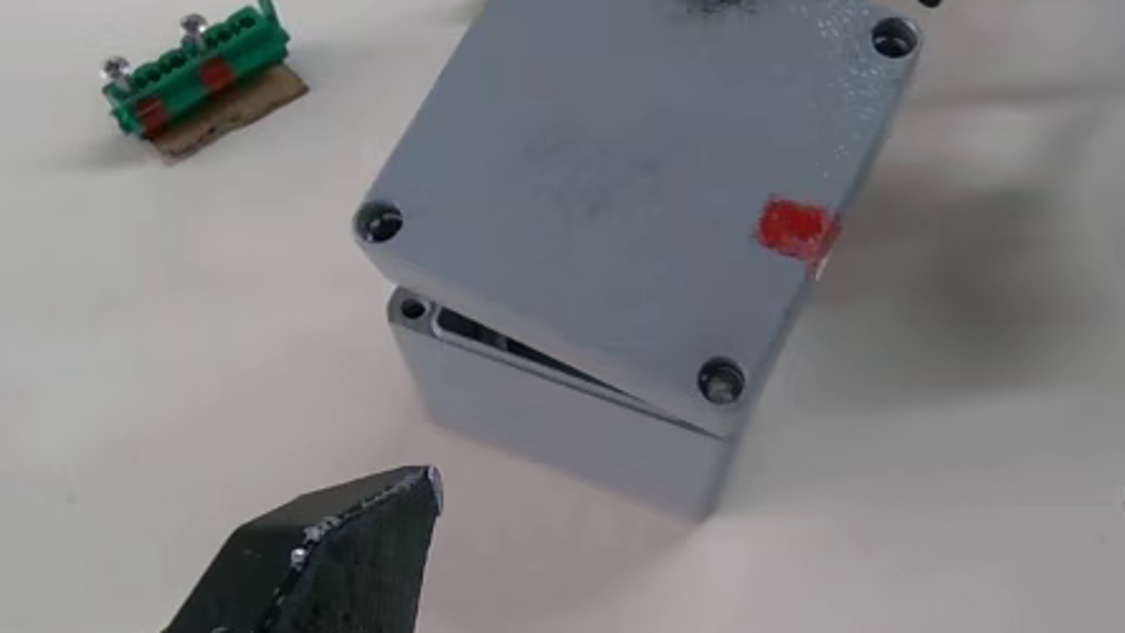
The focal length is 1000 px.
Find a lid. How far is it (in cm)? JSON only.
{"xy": [634, 148], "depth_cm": 16.9}
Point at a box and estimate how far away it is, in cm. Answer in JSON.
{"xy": [553, 416], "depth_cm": 19.4}
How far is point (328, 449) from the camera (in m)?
0.222
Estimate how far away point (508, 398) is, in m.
0.195
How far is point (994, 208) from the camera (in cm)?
27.1
